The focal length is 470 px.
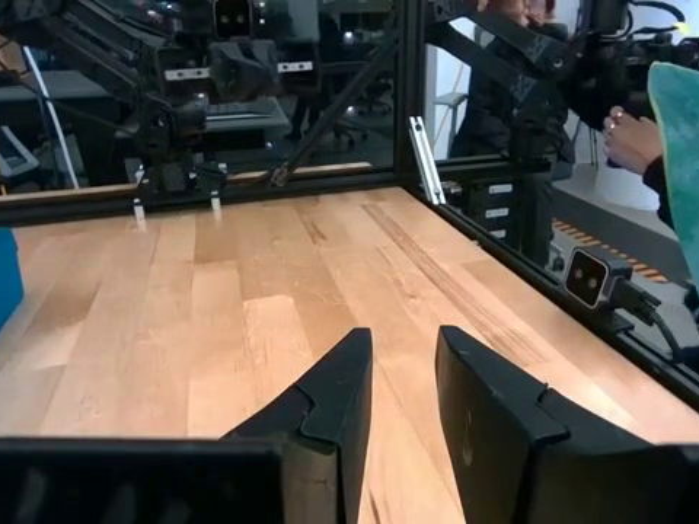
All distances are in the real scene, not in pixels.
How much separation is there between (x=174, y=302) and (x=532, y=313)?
0.337 meters

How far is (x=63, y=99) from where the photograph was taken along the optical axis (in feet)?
3.011

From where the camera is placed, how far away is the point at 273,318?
42.6cm

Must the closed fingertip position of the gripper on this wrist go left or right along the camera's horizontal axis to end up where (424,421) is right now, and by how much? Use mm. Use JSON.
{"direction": "right", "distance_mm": 36}

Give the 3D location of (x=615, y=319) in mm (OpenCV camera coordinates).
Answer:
(227, 49, 394)

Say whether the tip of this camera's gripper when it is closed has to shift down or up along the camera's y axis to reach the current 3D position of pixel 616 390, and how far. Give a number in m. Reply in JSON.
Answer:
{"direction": "down", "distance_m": 0.071}

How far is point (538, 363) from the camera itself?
35.7 cm

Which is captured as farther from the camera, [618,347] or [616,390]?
[618,347]

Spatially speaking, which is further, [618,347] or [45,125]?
[45,125]

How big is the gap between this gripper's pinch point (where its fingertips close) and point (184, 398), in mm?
271

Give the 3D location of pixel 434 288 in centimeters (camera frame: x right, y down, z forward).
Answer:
(8.5, 2.7, 46.7)

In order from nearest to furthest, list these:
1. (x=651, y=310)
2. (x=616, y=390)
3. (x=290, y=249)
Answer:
(x=616, y=390) → (x=651, y=310) → (x=290, y=249)

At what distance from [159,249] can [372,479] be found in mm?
416

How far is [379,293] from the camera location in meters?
0.463

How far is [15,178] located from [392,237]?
2.623m

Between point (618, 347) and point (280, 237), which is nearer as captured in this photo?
point (618, 347)

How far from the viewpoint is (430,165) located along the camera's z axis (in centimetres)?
71.7

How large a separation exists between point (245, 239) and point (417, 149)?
308mm

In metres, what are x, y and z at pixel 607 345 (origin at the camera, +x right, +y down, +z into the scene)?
(0.213, 0.069, 0.380)

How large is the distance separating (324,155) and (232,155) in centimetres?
28.7

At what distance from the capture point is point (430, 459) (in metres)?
0.278

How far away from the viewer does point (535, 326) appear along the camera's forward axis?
40.3cm

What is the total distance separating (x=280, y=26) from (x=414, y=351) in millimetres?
429

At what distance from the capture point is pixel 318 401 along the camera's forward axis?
68 millimetres

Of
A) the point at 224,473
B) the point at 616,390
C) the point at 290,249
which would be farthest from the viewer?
the point at 290,249

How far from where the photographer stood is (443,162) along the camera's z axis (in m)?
0.841

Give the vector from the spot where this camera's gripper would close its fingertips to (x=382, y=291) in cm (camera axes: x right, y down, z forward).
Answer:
(1.9, 0.9, 35.7)
